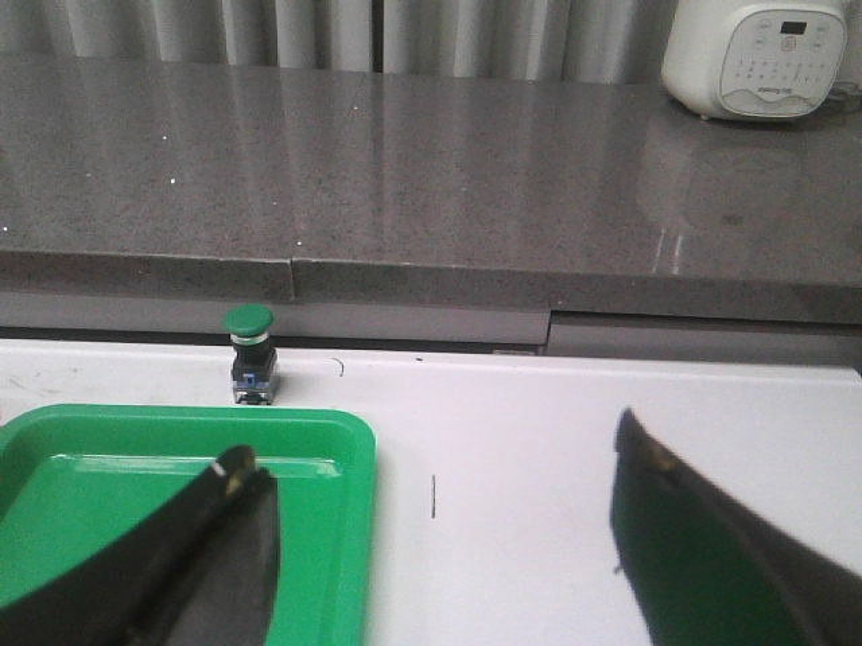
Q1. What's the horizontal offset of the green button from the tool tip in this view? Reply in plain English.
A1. Laterally, the green button lies away from the gripper tips by 14.3 cm to the left.

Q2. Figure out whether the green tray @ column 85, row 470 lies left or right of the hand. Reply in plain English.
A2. Relative to the end effector, the green tray falls on the left.

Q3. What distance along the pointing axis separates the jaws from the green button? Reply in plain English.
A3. The approach-axis offset between the TCP and the green button is 37.2 cm.

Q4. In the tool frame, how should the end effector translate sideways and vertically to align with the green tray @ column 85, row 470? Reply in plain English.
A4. To line the gripper up with the green tray @ column 85, row 470 in its own frame, it should move 24.5 cm to the left and 20.1 cm down.

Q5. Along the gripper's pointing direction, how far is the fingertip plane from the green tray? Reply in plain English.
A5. The along-axis distance from the fingertips to the green tray works out to 30.1 cm.

